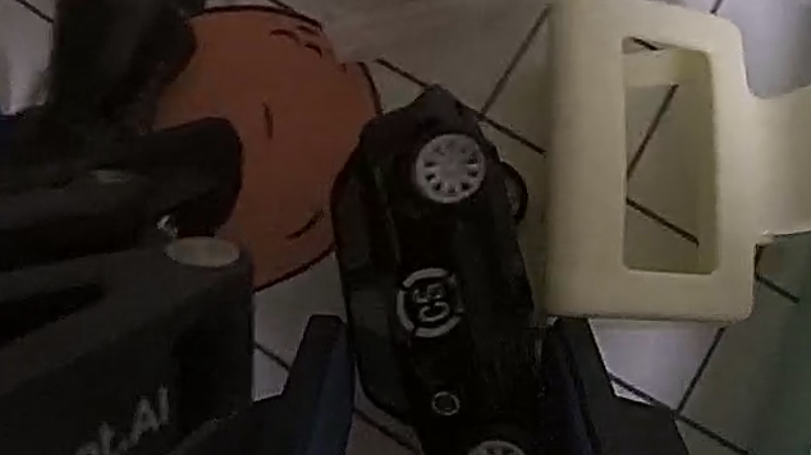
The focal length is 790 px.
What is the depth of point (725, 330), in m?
0.138
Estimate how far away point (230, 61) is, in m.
0.162
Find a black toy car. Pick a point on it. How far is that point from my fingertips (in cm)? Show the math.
Where the fingertips would meet: at (444, 350), depth ≈ 12.9 cm
Black toy car: at (441, 313), depth ≈ 10.6 cm
Forward = object depth − fingertip depth = 10.6 − 12.9 = -2.3 cm
Right of the fingertips ≈ -0.1 cm
Down from the fingertips ≈ -1.2 cm
Distance = √(forward² + right² + down²) = √((-2.3)² + (-0.1)² + (-1.2)²) = 2.6 cm
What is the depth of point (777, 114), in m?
0.127
